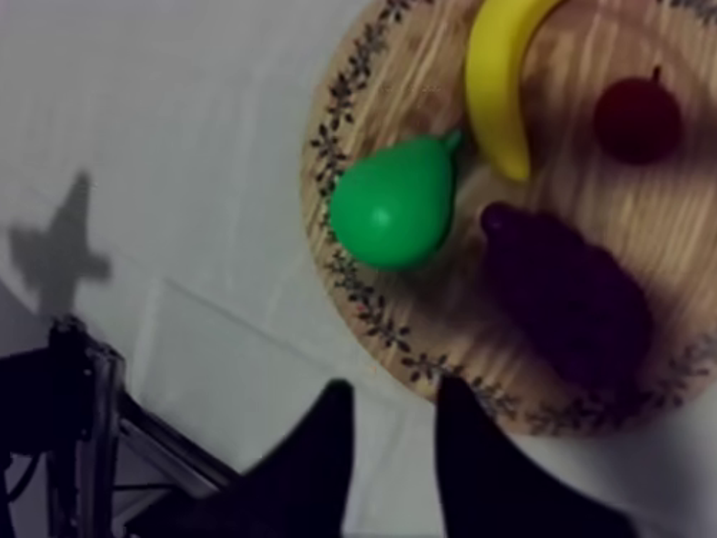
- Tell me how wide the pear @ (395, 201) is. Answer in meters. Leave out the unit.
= 0.067
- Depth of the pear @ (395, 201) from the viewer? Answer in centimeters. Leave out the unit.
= 29.1
